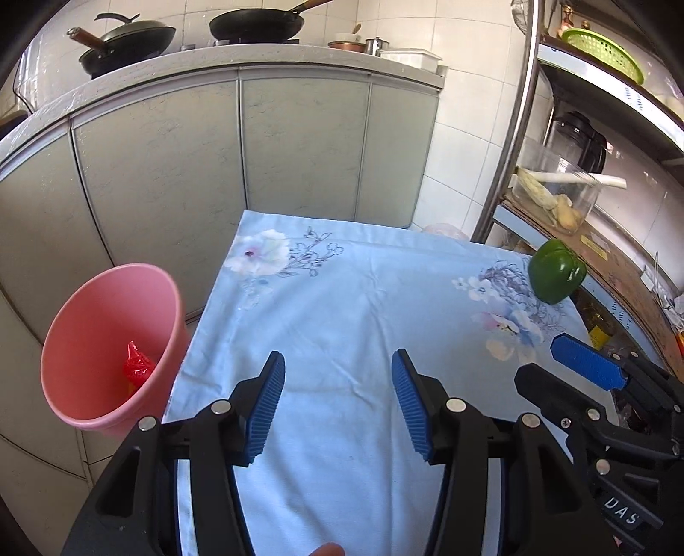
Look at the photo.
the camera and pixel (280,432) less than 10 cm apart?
no
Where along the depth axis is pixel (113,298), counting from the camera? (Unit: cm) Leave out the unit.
27.8
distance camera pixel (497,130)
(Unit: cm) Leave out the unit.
68.8
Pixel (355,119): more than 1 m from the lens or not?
no
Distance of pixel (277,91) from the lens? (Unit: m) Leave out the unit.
0.491
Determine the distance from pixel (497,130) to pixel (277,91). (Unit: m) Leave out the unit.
0.748
